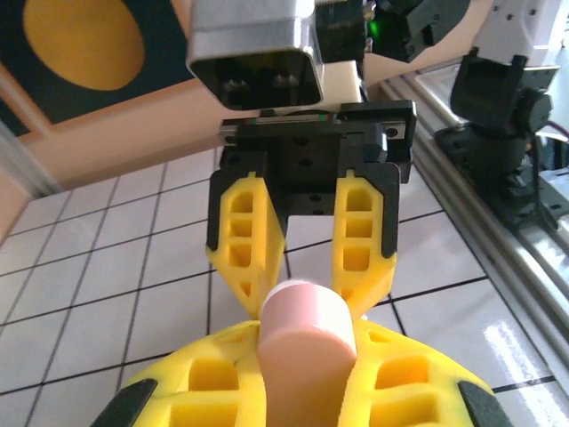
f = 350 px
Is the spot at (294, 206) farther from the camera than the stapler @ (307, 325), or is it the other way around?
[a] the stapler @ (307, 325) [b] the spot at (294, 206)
[b] the spot at (294, 206)
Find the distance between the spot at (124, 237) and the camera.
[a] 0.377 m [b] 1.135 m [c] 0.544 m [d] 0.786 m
[c] 0.544 m
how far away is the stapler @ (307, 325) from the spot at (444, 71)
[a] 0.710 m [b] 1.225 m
[a] 0.710 m
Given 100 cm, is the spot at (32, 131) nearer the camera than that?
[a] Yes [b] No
[a] Yes
